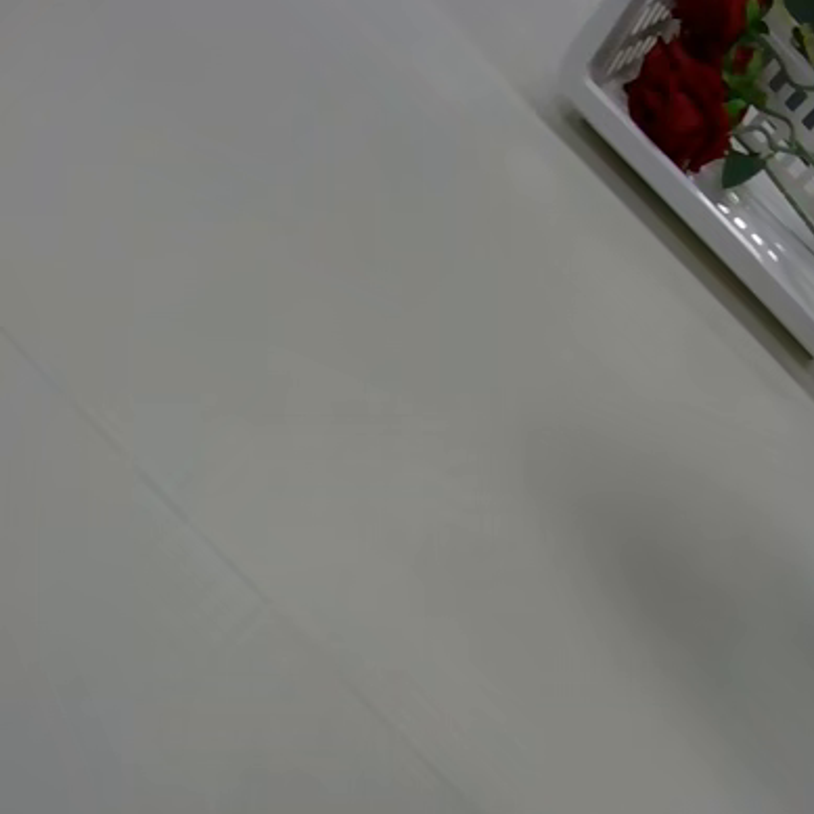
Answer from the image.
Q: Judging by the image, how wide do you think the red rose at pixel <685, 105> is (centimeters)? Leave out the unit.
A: 8
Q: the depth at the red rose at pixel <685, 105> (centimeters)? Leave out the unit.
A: 65
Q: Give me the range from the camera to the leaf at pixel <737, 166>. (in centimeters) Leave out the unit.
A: 71
